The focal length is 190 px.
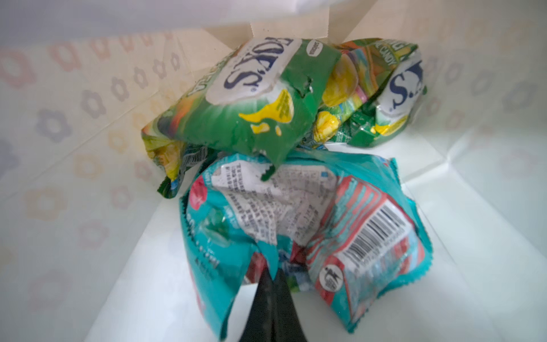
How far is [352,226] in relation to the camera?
97mm

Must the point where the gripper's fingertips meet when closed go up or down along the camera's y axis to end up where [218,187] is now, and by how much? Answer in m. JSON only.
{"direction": "up", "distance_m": 0.041}

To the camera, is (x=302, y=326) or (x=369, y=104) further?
(x=369, y=104)

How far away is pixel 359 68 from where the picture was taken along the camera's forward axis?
152 mm

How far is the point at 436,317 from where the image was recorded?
0.10 meters

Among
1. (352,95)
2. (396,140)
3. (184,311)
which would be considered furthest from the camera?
(396,140)

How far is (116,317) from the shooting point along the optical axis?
0.384ft

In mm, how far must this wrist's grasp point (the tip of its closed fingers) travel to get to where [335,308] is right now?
37

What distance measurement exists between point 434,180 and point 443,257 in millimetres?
51

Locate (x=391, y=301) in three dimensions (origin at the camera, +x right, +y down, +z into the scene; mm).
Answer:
(66, 68, 106)

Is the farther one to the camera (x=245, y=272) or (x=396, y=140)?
(x=396, y=140)

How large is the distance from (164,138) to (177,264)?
80mm

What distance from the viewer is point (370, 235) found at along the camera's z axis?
0.10m

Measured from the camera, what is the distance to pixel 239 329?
105 millimetres

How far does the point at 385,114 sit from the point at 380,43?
0.06 meters

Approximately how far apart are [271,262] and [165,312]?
80mm

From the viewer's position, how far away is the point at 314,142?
0.16 metres

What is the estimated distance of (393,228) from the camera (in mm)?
93

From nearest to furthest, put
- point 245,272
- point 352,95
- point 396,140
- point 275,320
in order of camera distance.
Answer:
1. point 275,320
2. point 245,272
3. point 352,95
4. point 396,140

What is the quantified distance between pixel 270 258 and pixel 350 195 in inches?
1.92

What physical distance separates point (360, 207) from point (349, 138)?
87 millimetres

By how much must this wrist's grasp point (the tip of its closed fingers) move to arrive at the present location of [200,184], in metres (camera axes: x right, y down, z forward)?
(-0.040, -0.043, 0.010)

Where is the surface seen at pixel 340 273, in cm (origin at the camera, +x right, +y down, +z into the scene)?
(3.6, 5.0, 9.9)

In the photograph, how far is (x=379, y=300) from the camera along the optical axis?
10.7 cm

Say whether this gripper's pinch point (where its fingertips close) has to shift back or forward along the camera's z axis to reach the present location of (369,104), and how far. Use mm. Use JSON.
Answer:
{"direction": "forward", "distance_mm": 61}

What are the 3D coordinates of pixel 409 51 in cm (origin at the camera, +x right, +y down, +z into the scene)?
(11.0, -8.7, 15.2)

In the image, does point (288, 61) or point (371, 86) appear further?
point (371, 86)
